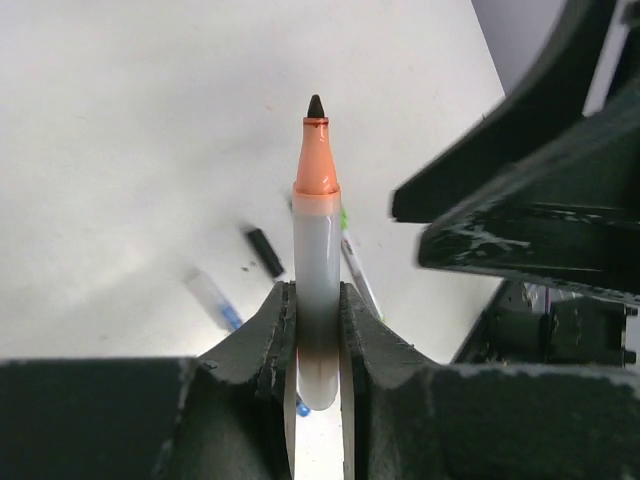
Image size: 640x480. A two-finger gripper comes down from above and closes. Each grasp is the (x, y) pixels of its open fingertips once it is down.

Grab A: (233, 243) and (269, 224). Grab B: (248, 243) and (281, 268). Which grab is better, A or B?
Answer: A

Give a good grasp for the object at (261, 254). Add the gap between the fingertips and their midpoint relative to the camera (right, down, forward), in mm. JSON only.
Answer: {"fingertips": [[250, 270], [279, 243]], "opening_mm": 34, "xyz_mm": [-43, 10, 302]}

